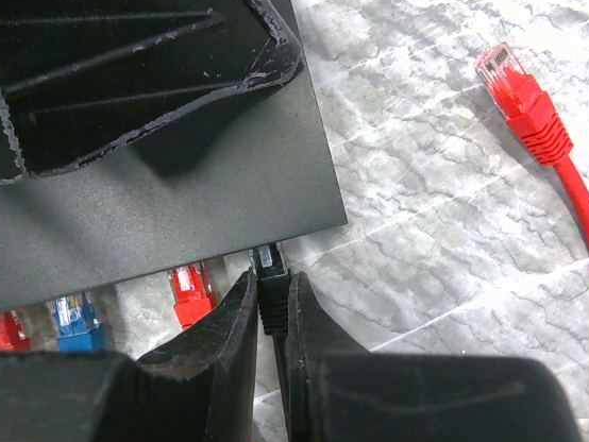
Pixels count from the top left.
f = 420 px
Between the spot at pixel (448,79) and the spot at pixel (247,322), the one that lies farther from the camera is the spot at pixel (448,79).
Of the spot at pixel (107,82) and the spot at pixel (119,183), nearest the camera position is the spot at pixel (107,82).
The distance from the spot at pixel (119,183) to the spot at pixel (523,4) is 15.4 centimetres.
